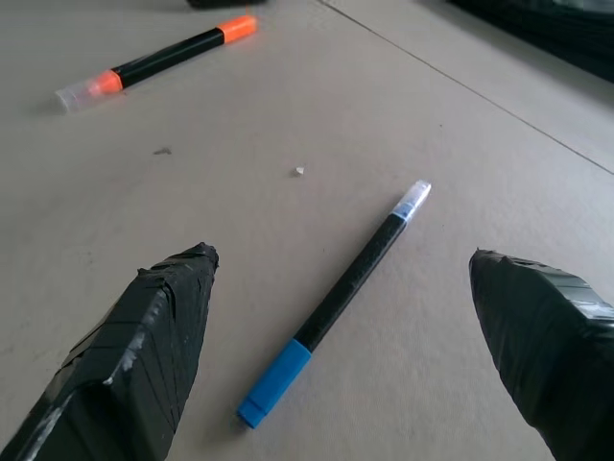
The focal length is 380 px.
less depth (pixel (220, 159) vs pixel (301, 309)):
pixel (301, 309)
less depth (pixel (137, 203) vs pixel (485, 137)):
pixel (137, 203)
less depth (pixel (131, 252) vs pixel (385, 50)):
pixel (131, 252)
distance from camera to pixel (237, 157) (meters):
0.200
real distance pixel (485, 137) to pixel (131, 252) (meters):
0.217
